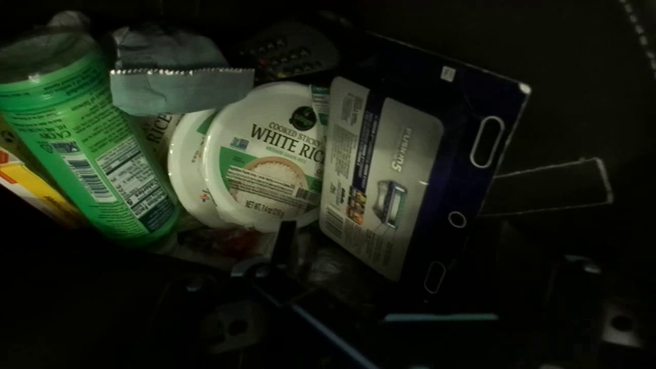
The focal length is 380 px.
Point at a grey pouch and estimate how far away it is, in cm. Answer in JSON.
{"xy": [171, 76], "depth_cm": 23.6}
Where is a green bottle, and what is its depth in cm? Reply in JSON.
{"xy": [83, 137], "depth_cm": 23.5}
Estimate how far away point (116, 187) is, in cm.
26.5
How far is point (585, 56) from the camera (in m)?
0.16
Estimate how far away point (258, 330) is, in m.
0.12
